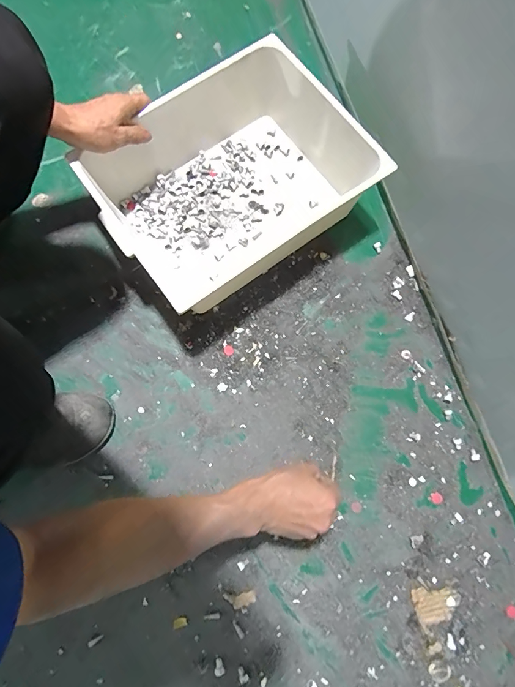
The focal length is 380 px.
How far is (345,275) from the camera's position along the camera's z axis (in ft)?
1.985

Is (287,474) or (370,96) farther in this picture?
(370,96)

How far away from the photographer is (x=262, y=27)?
0.699 metres

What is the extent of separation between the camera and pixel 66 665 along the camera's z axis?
0.485 meters

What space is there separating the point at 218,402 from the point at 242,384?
1.75 inches

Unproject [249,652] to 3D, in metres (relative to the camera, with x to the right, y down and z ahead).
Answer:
(-0.011, 0.405, 0.493)

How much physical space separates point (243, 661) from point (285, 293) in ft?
1.666

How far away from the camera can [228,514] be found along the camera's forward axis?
15.38 inches

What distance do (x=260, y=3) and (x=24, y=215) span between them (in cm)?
58.2

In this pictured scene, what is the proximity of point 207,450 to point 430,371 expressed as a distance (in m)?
0.355

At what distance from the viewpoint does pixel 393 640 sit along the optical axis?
501 mm

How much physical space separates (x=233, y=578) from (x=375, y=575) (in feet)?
0.637

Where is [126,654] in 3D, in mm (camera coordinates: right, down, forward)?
(-171, 406, 491)

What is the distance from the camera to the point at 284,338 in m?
0.579

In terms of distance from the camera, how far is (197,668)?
48.5 cm

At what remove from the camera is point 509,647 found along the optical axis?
501 millimetres

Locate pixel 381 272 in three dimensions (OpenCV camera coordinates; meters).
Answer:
(0.199, -0.115, 0.605)

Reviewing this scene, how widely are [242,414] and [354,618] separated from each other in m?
0.308

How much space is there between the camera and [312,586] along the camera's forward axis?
51.3 centimetres

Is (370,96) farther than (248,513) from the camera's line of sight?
Yes

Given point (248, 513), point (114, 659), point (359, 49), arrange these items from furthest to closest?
point (359, 49), point (114, 659), point (248, 513)

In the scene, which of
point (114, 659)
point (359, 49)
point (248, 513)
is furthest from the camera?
point (359, 49)
